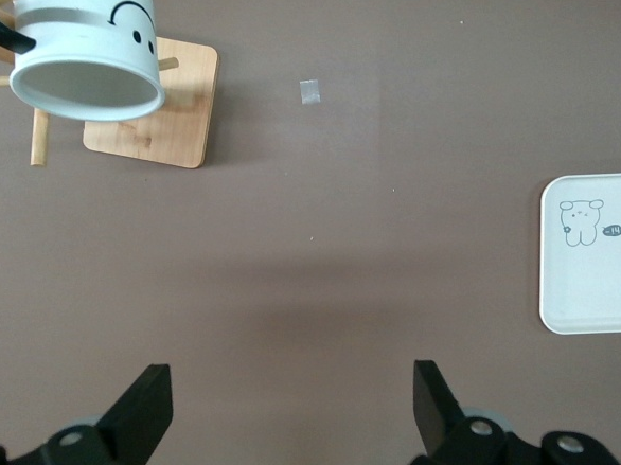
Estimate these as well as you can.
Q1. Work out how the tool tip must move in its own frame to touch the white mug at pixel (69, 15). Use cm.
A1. left by 14.8cm, up by 17.9cm and forward by 10.6cm

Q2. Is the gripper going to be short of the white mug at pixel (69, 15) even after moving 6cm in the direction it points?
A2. yes

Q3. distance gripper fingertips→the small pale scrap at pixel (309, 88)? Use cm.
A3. 44.3cm

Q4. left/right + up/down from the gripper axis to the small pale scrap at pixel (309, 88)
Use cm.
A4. left by 0.5cm and up by 19.6cm

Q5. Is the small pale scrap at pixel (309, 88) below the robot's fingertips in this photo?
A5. no

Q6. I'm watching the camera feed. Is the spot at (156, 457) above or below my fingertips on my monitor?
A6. below

